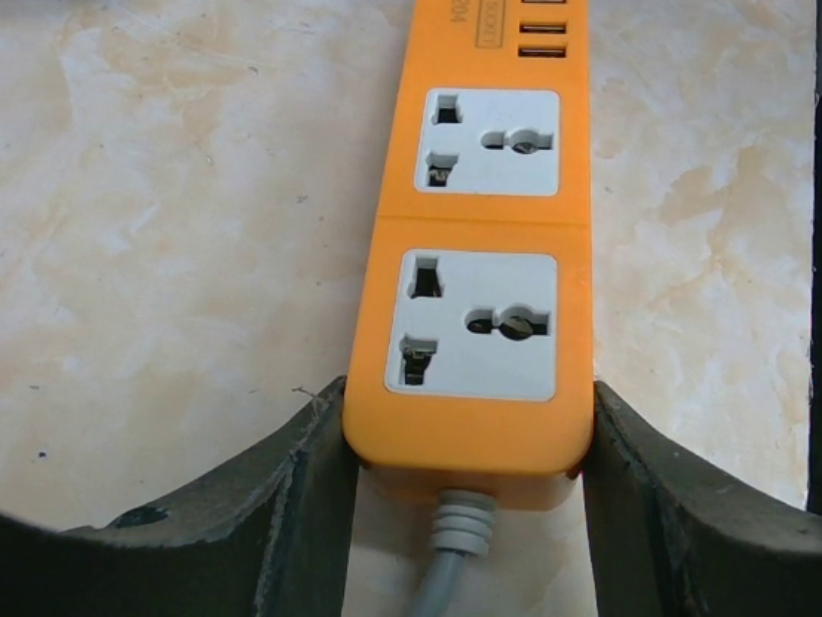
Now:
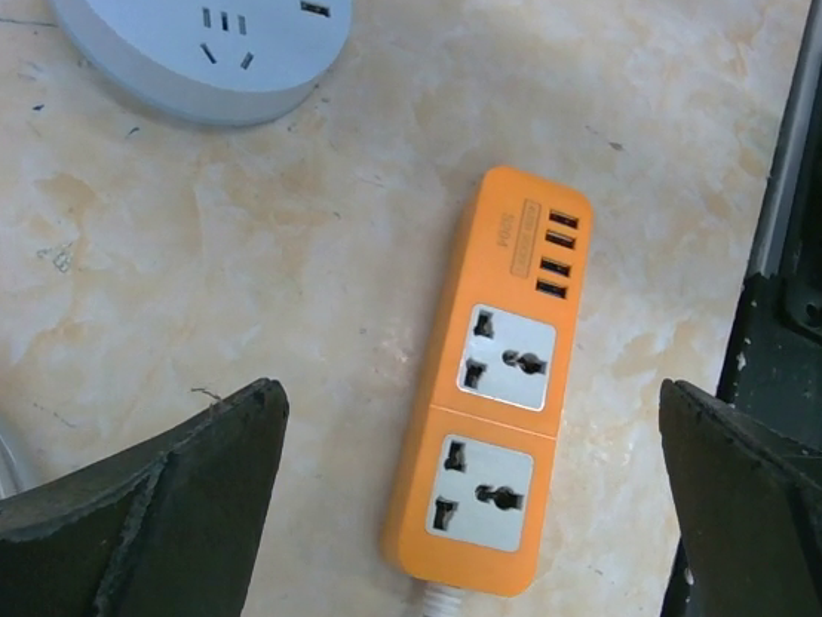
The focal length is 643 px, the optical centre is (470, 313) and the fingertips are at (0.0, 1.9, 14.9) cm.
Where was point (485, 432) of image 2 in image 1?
[469, 237]
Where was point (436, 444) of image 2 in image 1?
[391, 265]
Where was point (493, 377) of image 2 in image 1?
[470, 167]
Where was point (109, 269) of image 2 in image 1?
out of view
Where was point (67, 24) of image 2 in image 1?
out of view
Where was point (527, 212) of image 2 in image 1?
out of view
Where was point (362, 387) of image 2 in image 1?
[307, 269]
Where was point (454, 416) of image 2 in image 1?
[416, 225]
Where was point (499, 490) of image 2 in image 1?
[506, 313]
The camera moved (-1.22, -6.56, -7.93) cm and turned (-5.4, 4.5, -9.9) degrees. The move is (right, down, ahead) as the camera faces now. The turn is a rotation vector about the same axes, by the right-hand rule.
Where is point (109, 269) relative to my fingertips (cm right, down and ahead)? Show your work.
Same point in image 1: out of view, so can't triangulate
Depth by eye ≈ 23.4 cm
Right of the camera ≈ -13.3 cm
Down from the camera ≈ -1.6 cm
Offset = (right, down, depth) - fingertips = (-13.3, -1.6, 23.4) - (0.0, 1.9, 14.9) = (-13.3, -3.5, 8.5) cm
Between the fingers? no
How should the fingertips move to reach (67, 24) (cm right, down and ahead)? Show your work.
Same point in image 1: out of view, so can't triangulate
Depth by eye ≈ 21.8 cm
Right of the camera ≈ -13.9 cm
Down from the camera ≈ -9.9 cm
Offset = (right, down, depth) - fingertips = (-13.9, -9.9, 21.8) - (0.0, 1.9, 14.9) = (-13.9, -11.8, 6.9) cm
Between the fingers? no
